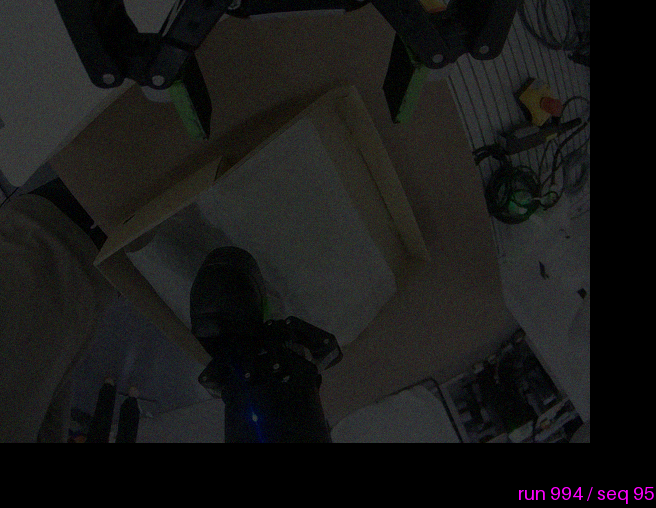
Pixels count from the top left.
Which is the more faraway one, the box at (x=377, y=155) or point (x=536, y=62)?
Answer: Point (x=536, y=62).
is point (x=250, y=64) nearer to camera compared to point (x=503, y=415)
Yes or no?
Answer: Yes.
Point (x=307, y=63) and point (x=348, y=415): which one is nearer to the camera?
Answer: Point (x=307, y=63).
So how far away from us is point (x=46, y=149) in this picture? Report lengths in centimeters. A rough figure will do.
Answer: 30 cm.
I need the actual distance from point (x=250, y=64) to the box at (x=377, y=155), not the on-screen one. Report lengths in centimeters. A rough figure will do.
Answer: 22 cm.
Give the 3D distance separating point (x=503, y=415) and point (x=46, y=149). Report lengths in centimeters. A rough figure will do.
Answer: 320 cm.
